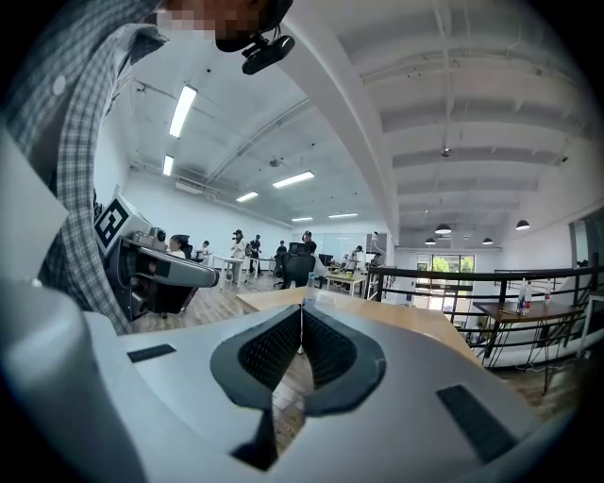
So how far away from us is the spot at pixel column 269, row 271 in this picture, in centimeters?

620.8

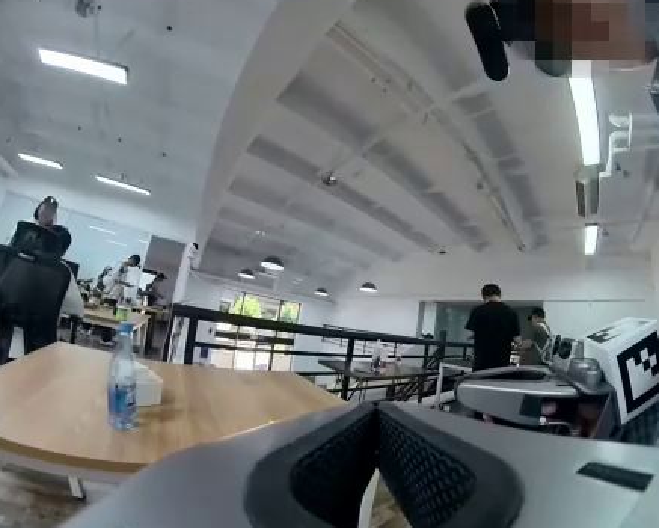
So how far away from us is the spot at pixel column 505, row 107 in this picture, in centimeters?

169.6

